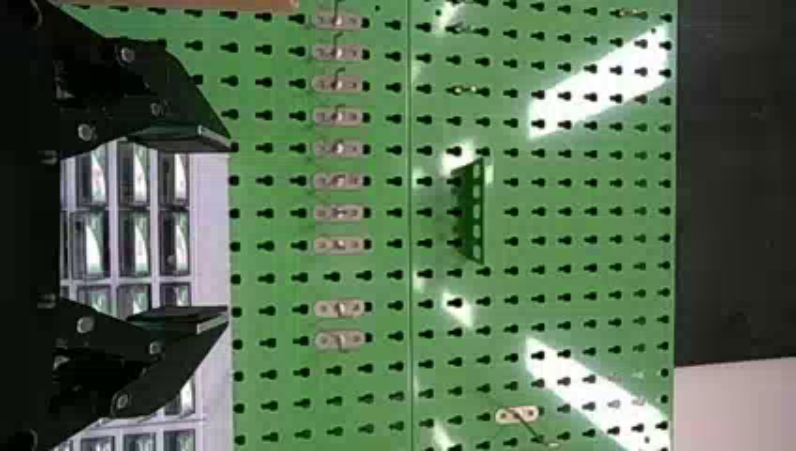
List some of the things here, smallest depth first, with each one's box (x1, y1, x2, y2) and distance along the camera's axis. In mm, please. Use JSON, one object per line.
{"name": "metal pegboard hook", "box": [330, 139, 345, 156], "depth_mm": 699}
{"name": "green metal bracket", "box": [452, 158, 486, 265], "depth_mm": 716}

